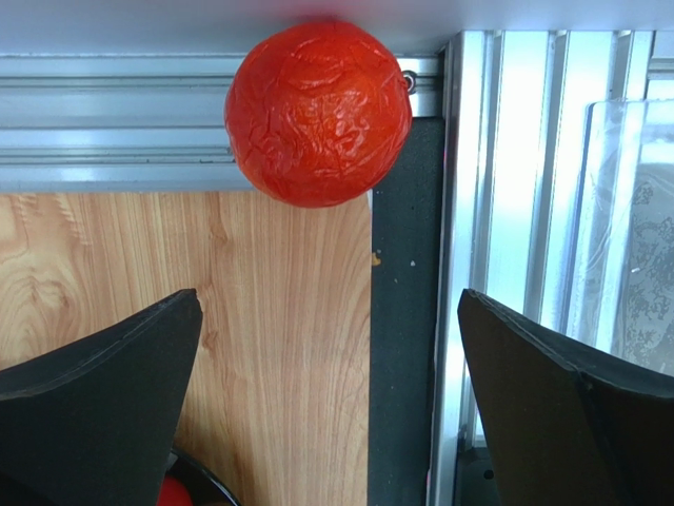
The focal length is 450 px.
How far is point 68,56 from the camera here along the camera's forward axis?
0.231m

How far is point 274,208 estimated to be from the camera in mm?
223

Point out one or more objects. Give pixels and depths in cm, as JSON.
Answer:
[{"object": "metal rail", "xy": [45, 127], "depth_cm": 23.3}, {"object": "table", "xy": [98, 264], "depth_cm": 22.6}]

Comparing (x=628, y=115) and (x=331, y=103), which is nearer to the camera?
(x=331, y=103)

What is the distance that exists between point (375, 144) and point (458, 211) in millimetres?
73

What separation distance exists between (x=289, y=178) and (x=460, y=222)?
0.098m

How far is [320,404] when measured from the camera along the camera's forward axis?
0.247 meters

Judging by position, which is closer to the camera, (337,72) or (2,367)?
(337,72)

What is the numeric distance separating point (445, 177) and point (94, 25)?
0.178 meters

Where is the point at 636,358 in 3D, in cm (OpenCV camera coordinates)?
(15.8, 5.6, 24.0)

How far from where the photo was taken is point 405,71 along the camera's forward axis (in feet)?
0.774

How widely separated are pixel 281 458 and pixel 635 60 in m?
0.270

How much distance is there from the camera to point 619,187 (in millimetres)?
221

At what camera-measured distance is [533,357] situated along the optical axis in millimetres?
95

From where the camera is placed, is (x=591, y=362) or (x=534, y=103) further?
(x=534, y=103)

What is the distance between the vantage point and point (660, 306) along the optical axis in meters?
0.235

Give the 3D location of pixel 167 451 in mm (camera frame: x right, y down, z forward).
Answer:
(-46, 54, 122)

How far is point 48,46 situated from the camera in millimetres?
221
